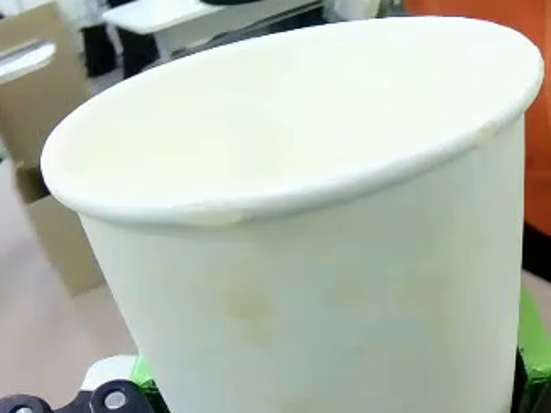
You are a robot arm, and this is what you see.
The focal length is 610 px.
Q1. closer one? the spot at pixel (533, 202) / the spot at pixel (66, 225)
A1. the spot at pixel (533, 202)

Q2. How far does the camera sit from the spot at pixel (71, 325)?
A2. 46.5 centimeters

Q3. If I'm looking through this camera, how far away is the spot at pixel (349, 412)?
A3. 8.1 centimeters

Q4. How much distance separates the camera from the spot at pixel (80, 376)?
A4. 41.0 centimeters

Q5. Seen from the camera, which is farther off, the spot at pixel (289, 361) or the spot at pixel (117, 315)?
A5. the spot at pixel (117, 315)

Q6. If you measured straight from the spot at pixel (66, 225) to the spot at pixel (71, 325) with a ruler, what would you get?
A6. 7.9 centimeters

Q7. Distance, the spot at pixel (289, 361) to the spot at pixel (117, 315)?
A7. 41.1 centimeters

